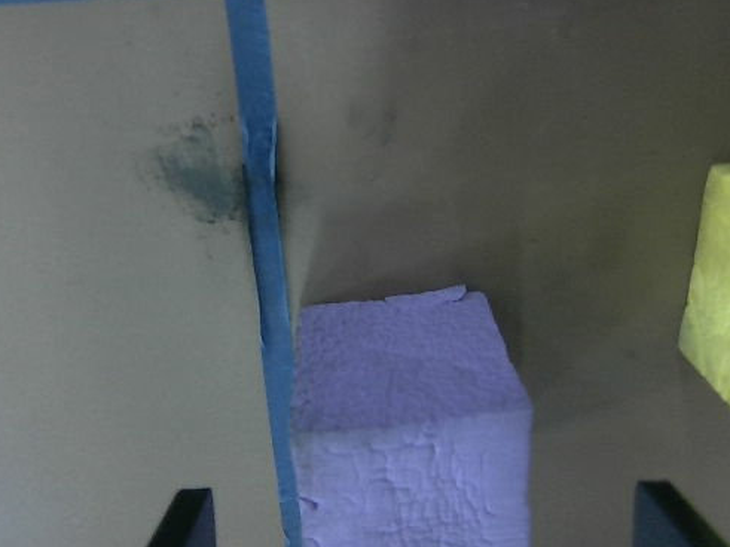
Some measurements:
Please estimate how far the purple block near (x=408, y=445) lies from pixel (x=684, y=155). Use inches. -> About 4.5 inches apart.
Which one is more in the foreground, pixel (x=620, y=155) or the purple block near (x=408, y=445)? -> Closer: the purple block near (x=408, y=445)
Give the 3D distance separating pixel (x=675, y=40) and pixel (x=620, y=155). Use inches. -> Estimated: 1.3 inches.
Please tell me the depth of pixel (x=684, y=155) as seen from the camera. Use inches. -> I'd estimate 7.6 inches.
